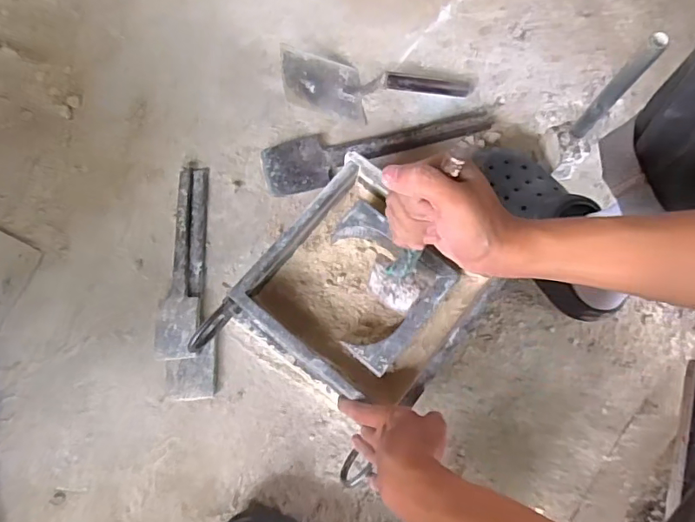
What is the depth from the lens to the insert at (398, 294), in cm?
58.3
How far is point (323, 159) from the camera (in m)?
0.737
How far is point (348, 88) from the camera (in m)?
0.712
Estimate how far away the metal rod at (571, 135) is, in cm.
62.7
